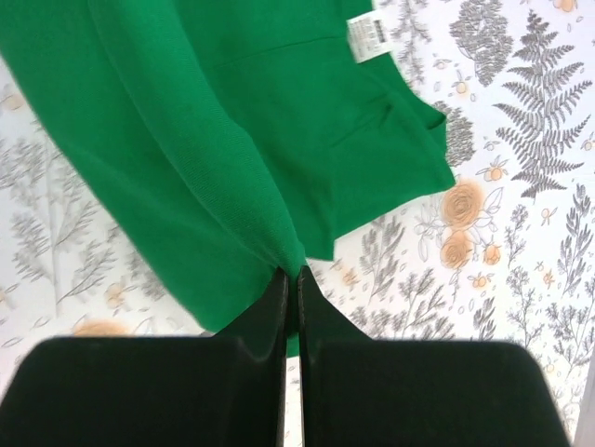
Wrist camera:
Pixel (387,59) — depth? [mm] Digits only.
280
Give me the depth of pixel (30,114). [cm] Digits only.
23.9
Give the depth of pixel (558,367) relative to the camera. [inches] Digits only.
14.4
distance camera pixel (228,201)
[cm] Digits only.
15.3
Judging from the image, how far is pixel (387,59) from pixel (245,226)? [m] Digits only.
0.204
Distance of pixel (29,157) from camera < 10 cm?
no
